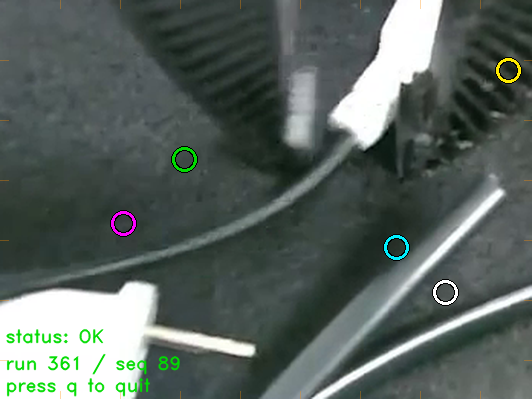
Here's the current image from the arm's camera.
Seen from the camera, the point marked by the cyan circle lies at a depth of 10 cm.
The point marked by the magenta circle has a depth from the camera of 11 cm.
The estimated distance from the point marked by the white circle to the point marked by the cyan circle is 1 cm.
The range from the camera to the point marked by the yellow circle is 10 cm.
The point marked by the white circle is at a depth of 10 cm.
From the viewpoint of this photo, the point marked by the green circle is 12 cm away.
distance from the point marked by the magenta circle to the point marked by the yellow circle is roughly 6 cm
